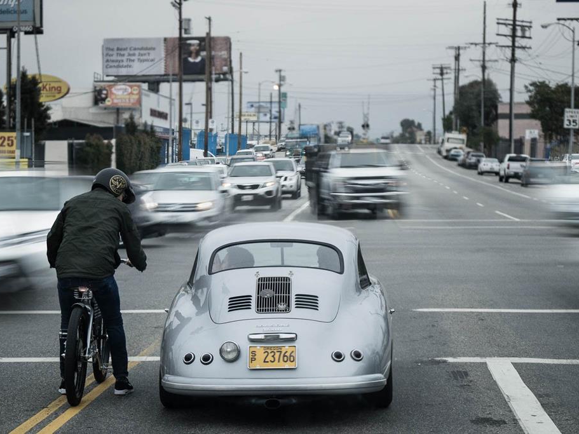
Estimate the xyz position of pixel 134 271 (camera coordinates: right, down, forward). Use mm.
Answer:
(-2691, 948, 16228)

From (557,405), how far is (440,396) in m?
0.91

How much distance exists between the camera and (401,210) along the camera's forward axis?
27.9 m

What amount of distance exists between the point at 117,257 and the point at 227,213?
16794mm

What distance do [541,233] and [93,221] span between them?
1819 centimetres

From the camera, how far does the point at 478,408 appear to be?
7.22m

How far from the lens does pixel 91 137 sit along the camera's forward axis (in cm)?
5424

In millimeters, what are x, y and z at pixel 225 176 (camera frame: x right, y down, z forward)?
(-1936, -1227, 28240)

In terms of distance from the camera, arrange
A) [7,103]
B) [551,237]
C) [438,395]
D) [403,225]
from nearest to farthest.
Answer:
[438,395] < [551,237] < [403,225] < [7,103]

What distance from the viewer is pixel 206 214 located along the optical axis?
73.5 feet

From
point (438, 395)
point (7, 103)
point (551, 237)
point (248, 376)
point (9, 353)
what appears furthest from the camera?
point (7, 103)

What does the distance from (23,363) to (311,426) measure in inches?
137

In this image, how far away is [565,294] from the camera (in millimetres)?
13379

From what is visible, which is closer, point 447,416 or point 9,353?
point 447,416

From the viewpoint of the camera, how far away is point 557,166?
4962 centimetres

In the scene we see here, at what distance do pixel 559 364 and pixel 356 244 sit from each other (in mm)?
2410

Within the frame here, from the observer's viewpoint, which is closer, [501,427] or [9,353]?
[501,427]

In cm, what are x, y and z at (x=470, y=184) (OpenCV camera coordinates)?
(1051, -189, 5472)

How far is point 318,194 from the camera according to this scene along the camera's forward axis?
91.7 ft

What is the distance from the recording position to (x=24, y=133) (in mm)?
46842

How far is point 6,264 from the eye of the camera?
12.3 metres

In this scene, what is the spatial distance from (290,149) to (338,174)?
14.2 ft
